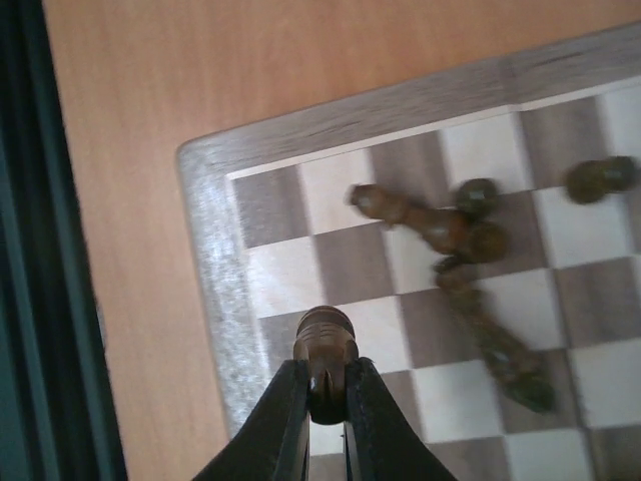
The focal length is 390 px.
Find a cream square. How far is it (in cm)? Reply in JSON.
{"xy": [328, 177], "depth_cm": 16.4}
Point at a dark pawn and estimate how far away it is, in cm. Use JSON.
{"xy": [591, 179], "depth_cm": 13.4}
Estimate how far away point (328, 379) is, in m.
0.08
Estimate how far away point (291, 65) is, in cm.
19.2
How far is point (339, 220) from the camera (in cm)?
16.3
